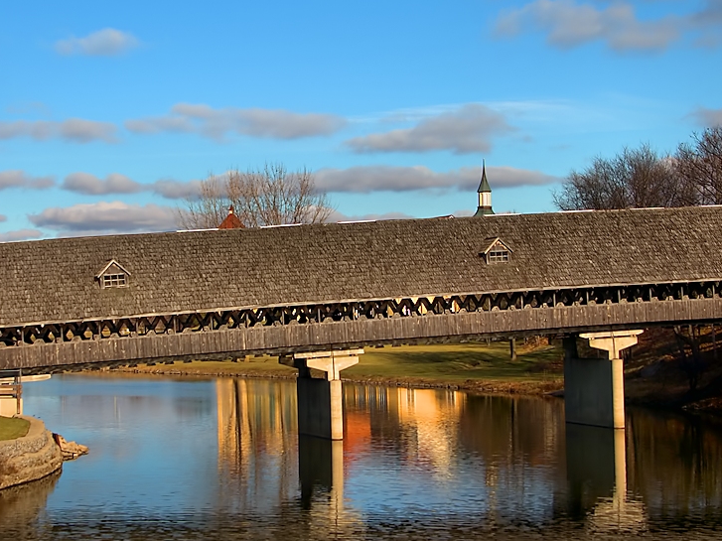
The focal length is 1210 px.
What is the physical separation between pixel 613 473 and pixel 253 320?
1340 centimetres

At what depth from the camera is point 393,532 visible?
2708 centimetres

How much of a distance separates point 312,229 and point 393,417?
9.73 metres

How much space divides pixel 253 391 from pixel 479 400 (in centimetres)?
1209

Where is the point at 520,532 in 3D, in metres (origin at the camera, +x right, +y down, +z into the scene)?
(3.54, 5.80, 26.81)

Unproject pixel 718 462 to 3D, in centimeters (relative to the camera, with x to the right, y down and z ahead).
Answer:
(1039, 557, 3504)

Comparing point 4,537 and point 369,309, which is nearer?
point 4,537

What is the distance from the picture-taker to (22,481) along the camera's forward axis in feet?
108

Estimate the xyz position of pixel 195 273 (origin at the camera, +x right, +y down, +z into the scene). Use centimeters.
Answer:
(-528, 9, 3884)

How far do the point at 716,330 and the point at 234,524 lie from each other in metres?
35.6

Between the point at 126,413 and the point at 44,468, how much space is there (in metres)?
15.8

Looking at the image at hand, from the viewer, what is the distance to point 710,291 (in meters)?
42.5

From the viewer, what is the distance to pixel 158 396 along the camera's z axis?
189ft

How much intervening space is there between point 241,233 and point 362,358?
3017 cm

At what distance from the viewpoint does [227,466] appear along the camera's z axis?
36.3 m

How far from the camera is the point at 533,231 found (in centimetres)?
4238

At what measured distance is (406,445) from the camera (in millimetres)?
39911

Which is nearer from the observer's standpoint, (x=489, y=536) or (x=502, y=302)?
(x=489, y=536)

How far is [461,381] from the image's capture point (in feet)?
192

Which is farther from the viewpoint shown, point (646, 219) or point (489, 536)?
point (646, 219)

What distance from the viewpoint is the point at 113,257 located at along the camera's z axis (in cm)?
3898
